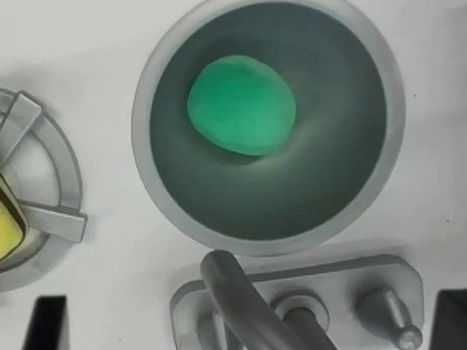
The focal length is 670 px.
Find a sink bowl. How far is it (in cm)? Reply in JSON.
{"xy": [336, 166], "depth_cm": 41.7}
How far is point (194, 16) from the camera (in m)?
0.398
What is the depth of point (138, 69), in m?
0.408
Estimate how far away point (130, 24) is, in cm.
40.2
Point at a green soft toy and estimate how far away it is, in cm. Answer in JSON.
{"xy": [242, 106], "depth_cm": 41.4}
